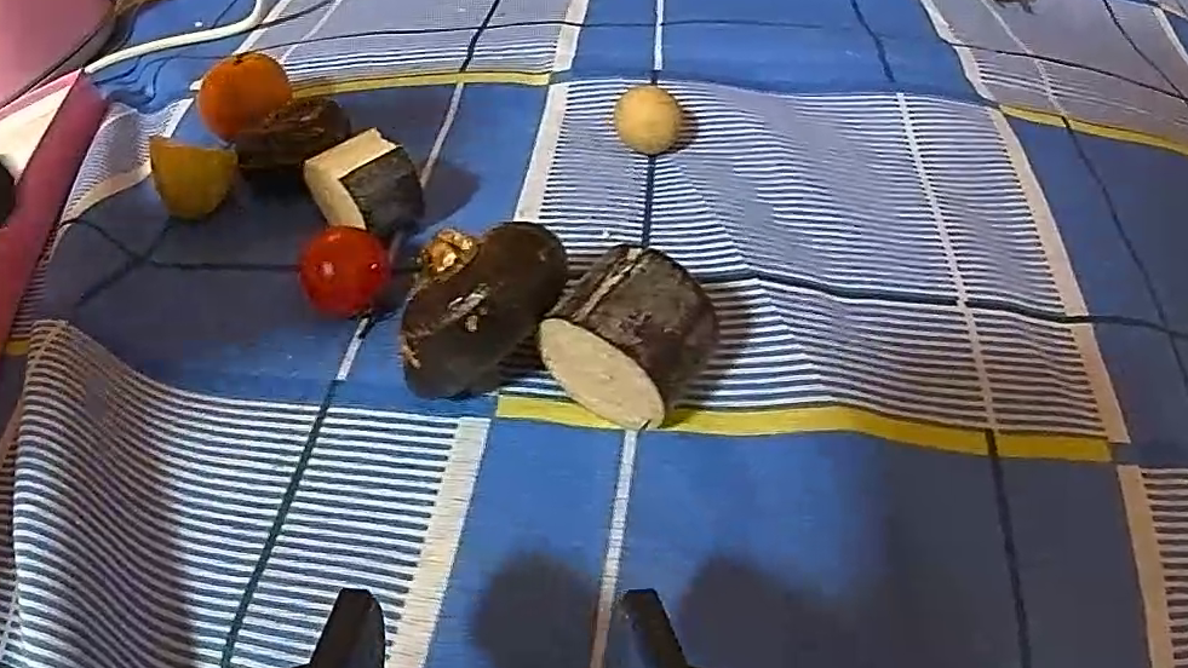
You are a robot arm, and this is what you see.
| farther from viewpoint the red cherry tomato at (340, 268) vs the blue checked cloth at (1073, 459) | the red cherry tomato |
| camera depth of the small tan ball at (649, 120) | 9 in |
